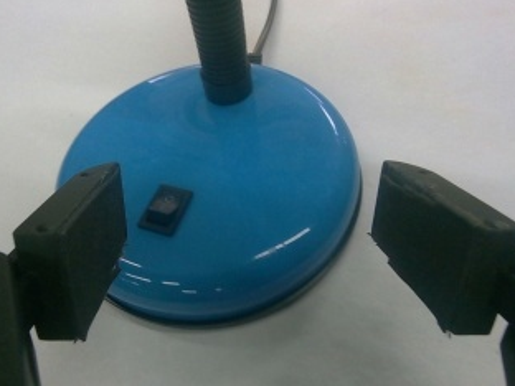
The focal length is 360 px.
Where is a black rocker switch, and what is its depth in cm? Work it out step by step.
Pixel: (162, 216)
Endpoints: (153, 231), (177, 188)
Size in the image = √((177 - 153)² + (231 - 188)²) = 49 px
Physical size ≈ 2.0 cm
Depth = focal length · physical size / size in the image = 360 · 2.0 / 49 = 14.7 cm
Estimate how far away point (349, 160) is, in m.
0.15
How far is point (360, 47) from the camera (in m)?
0.22
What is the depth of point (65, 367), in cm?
13.1
